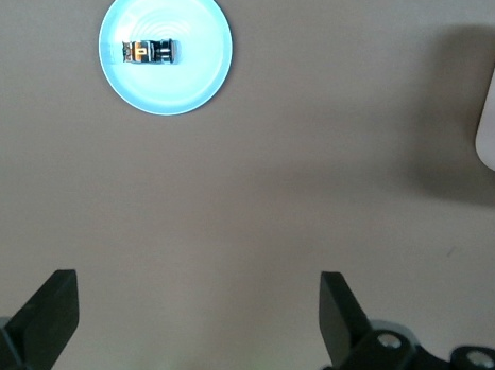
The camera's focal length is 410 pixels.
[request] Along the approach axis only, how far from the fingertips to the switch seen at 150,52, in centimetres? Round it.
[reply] About 41 centimetres.
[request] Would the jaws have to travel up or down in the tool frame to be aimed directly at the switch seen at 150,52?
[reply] Up.
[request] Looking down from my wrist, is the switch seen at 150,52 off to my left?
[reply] yes
